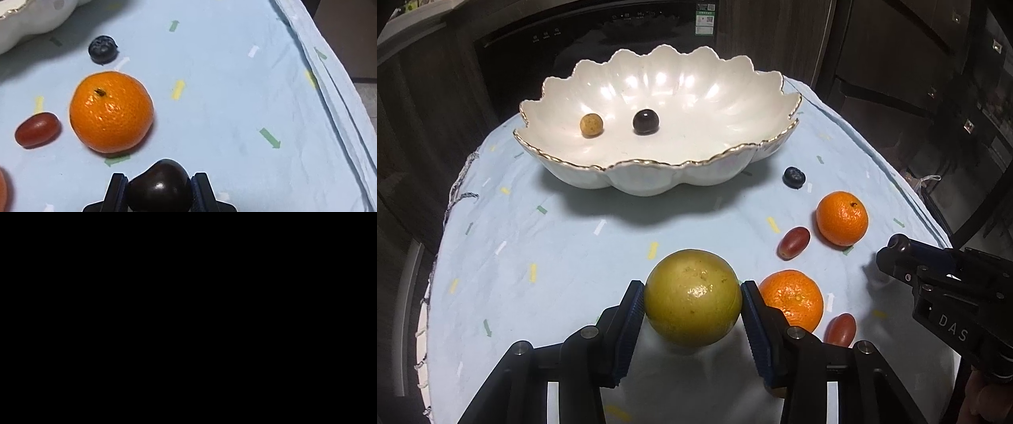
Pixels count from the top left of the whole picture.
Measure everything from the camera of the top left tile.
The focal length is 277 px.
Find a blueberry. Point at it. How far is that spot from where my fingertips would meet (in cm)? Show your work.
Where the fingertips would meet: pixel (161, 182), depth ≈ 12.9 cm
Blueberry: pixel (102, 49), depth ≈ 18.9 cm
Forward = object depth - fingertip depth = 18.9 - 12.9 = 6.0 cm
Right of the fingertips ≈ -4.1 cm
Down from the fingertips ≈ -7.7 cm
Distance = sqrt(forward^2 + right^2 + down^2) = sqrt(6.0^2 + (-4.1)^2 + (-7.7)^2) = 10.6 cm
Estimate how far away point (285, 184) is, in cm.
13.8
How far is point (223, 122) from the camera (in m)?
0.163
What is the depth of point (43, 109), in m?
0.176
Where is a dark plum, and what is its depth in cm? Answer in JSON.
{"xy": [160, 197], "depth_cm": 10.5}
